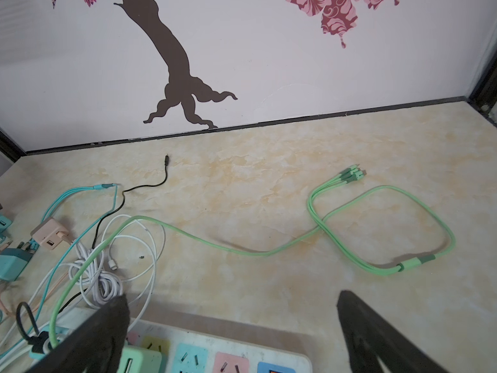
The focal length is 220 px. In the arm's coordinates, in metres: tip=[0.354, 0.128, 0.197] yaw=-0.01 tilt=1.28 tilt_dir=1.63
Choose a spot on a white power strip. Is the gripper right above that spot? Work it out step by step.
White power strip: at (295, 360)
Going straight down, the gripper lands at: (267, 365)
Offset right in the image ≈ 0.026 m
Offset up in the image ≈ 0.002 m
Image right, in the arm's axes = (cos(yaw), sin(yaw)) = (cos(-0.01), sin(-0.01)) = (1.000, -0.010)
Image up, in the arm's axes = (-sin(yaw), cos(yaw)) = (0.010, 1.000)
Move = offset right × image right + offset up × image up = 0.026 × (1.000, -0.010) + 0.002 × (0.010, 1.000) = (0.026, 0.002) m
New position = tip + move = (0.354, 0.128) + (0.026, 0.002) = (0.380, 0.130) m
Length of the move = √(0.026² + 0.002²) = 0.026 m
Lined up (within 0.02 m)? 0.026 ≥ 0.02, so no
